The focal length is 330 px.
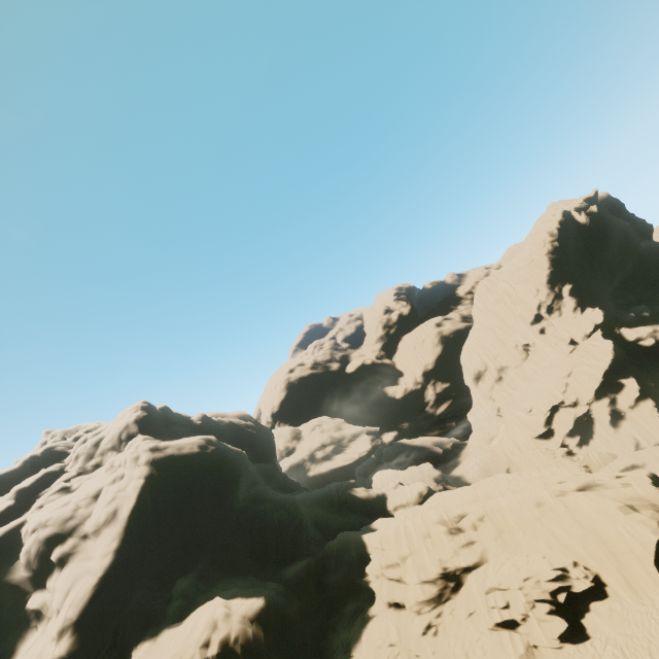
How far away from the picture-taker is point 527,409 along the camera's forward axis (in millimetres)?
59375

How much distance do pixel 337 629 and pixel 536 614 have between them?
15.5m

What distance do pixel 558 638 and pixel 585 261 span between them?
6107 centimetres

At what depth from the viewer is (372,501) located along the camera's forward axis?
4841cm

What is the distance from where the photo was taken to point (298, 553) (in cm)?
3294

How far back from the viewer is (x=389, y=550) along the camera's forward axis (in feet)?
85.2

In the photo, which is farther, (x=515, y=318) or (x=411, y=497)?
(x=515, y=318)

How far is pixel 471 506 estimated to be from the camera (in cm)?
2664

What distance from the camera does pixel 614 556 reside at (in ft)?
57.4

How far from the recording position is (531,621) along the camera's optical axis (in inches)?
675

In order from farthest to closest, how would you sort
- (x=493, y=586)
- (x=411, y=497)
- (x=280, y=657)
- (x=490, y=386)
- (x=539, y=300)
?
1. (x=490, y=386)
2. (x=539, y=300)
3. (x=411, y=497)
4. (x=280, y=657)
5. (x=493, y=586)

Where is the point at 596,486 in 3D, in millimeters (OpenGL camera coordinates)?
(18804, -11050, -23188)

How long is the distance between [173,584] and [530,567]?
1099 inches

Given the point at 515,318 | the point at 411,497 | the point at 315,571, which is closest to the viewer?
the point at 315,571

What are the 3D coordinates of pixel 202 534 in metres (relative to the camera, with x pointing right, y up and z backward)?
(-12.76, -20.61, -33.06)

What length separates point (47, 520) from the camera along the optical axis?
1283 inches

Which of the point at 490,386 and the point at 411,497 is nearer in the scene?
the point at 411,497

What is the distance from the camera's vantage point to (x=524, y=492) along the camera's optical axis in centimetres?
2427

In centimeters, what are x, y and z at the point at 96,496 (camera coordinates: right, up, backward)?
(-2480, -1779, -3503)

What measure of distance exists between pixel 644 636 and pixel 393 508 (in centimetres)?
3505

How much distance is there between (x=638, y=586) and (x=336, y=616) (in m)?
21.1

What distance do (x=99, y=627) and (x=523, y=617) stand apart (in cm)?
2836

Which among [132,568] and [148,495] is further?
[148,495]
